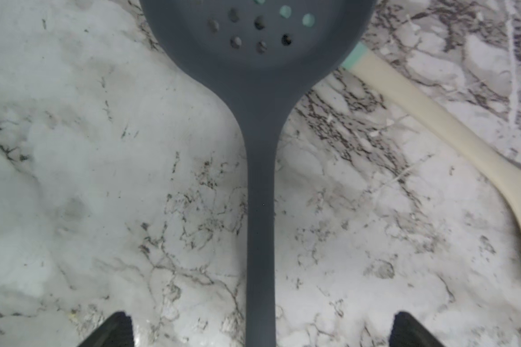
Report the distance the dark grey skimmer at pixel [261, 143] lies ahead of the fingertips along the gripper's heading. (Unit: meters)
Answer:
0.063 meters ahead.
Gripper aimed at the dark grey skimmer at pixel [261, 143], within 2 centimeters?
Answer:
nope
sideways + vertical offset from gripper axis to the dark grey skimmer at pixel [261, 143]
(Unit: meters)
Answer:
Shift 0.003 meters right and 0.031 meters up.
